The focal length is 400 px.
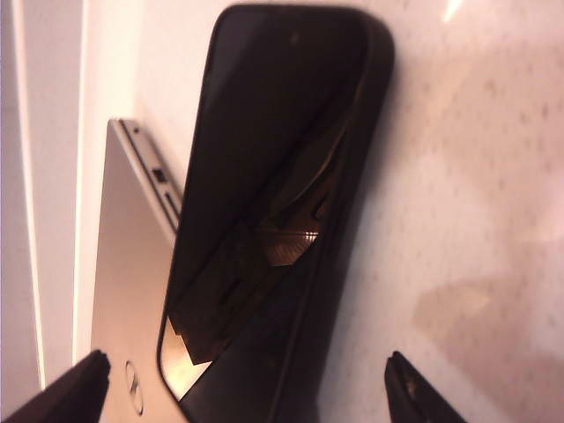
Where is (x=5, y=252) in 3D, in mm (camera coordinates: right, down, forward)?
(-362, 54, 517)

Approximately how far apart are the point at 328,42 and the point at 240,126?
0.047 meters

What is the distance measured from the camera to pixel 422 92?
0.093m

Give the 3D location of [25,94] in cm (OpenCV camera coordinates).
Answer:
(-25.0, -11.0, 38.3)

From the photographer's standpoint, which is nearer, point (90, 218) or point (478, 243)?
point (478, 243)

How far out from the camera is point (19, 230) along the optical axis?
0.495m

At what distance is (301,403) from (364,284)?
0.204 feet

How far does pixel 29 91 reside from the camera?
381 millimetres

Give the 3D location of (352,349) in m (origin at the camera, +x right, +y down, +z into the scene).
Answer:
(0.020, 0.042, 0.122)

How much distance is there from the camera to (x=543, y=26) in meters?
0.073

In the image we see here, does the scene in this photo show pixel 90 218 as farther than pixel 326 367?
Yes

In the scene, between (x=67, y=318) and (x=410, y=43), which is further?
(x=67, y=318)

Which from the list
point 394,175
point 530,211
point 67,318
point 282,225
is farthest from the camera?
point 67,318

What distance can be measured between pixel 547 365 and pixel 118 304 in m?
0.256

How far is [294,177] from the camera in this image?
123mm

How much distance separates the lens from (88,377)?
8.4cm

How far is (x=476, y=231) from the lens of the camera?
8.7 cm

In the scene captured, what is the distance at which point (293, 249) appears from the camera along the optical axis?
0.126 m

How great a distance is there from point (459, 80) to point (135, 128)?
0.207 meters

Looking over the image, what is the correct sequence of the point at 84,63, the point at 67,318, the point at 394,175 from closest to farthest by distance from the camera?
1. the point at 394,175
2. the point at 84,63
3. the point at 67,318

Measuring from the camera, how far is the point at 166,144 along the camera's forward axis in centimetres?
21.8

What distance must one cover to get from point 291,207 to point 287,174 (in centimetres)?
1.1

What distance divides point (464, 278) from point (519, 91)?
41 millimetres
